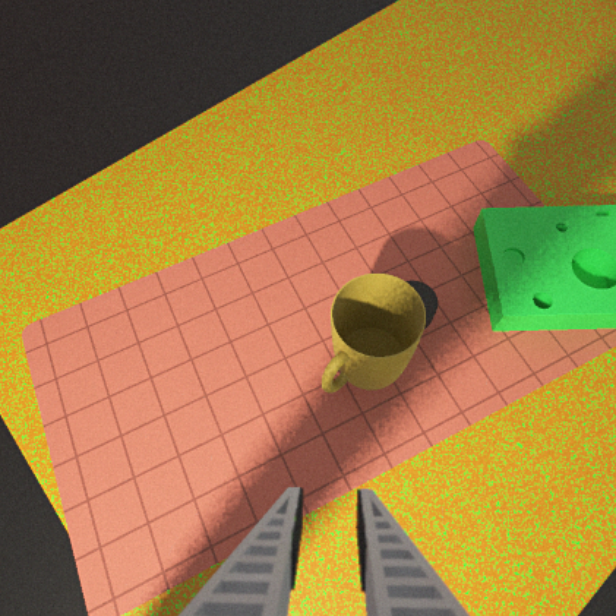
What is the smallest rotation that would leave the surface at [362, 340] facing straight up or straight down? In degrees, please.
0
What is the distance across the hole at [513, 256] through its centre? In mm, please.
22
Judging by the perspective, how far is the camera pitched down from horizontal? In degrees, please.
62
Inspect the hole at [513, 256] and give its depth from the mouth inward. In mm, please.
5
